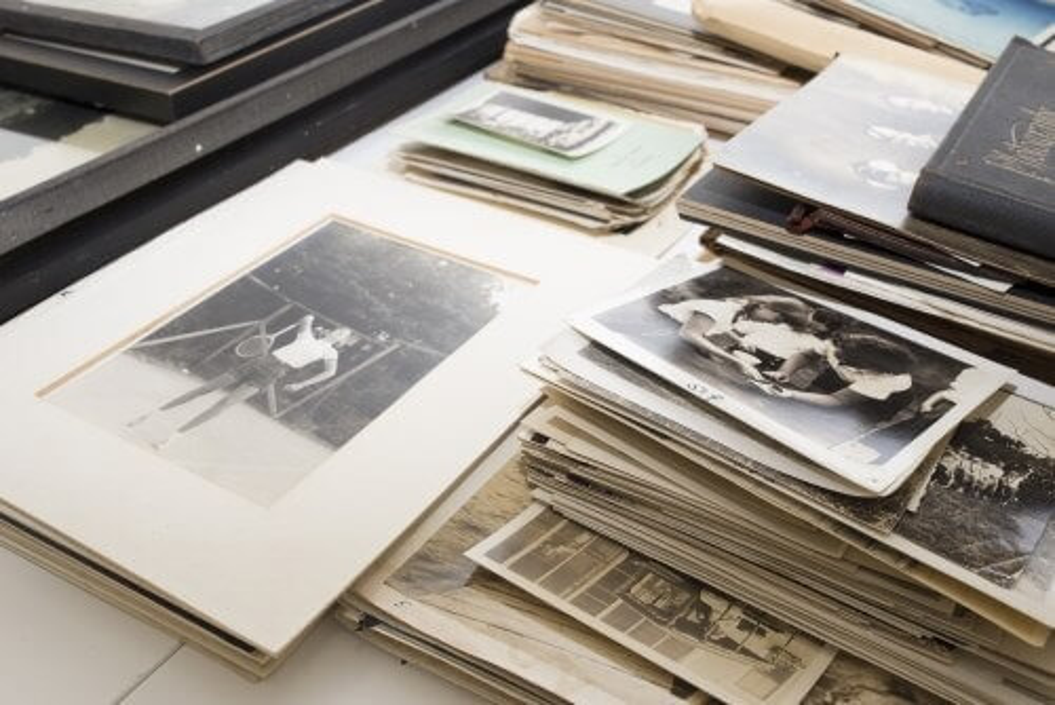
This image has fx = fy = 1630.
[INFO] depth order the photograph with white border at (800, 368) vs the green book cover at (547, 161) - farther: the green book cover
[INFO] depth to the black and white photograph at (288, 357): 83.5 cm
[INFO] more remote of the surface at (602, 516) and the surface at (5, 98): the surface at (5, 98)
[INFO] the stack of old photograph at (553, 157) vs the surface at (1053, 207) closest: the surface at (1053, 207)
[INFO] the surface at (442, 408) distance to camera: 80.8 cm
